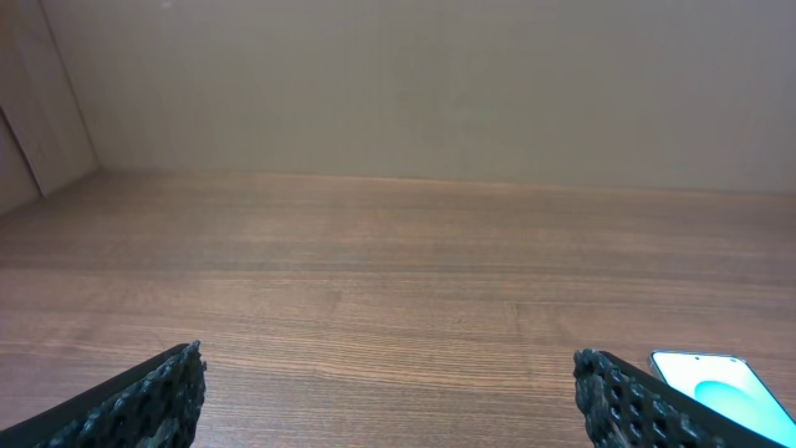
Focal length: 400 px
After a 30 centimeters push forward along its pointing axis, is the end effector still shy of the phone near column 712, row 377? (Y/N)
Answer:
N
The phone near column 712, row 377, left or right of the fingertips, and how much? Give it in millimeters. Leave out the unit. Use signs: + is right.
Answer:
233
